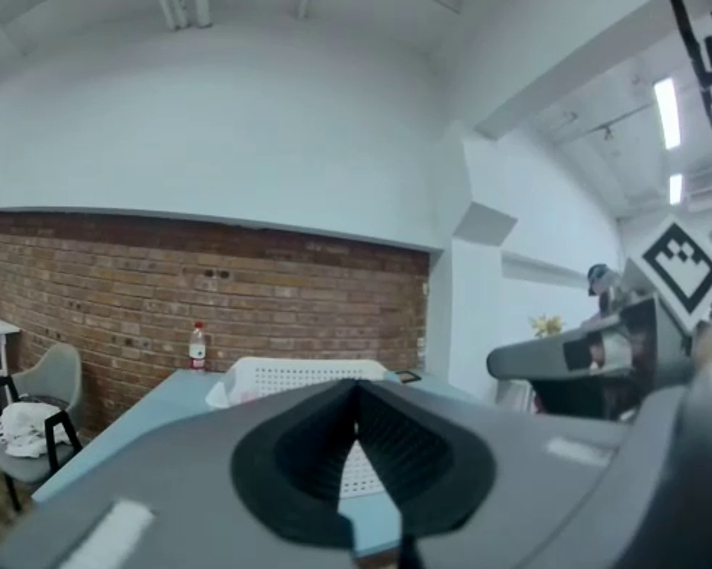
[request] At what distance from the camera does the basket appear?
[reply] 53.4 cm
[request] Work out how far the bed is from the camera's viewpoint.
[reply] Not found
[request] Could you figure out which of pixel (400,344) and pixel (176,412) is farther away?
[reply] Pixel (400,344)
